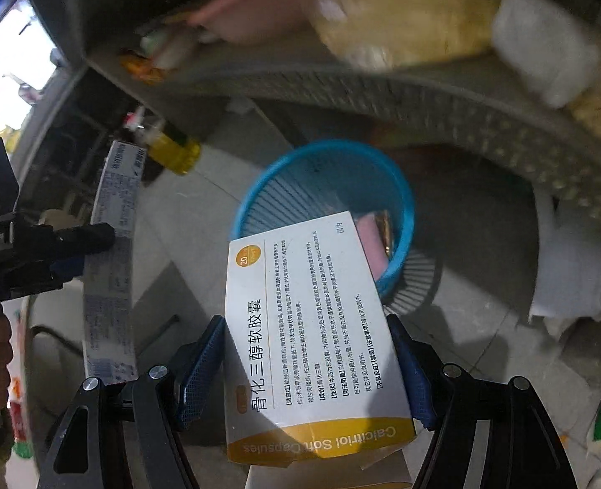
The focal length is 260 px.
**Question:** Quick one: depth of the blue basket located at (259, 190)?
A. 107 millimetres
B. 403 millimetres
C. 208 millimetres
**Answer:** B.

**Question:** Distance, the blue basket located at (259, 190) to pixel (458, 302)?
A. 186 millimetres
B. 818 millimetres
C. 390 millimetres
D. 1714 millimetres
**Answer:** C.

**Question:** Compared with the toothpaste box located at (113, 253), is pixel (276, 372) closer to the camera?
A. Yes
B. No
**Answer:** A.

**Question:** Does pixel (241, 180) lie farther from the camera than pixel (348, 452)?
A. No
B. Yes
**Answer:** B.

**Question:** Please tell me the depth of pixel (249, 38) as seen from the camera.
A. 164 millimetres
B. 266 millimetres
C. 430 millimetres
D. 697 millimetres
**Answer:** B.

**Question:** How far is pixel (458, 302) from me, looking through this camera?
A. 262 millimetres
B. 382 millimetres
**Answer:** B.

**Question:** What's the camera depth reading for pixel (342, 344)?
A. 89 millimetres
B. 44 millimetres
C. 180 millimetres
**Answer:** A.

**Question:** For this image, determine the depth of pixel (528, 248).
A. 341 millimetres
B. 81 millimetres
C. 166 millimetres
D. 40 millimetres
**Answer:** A.

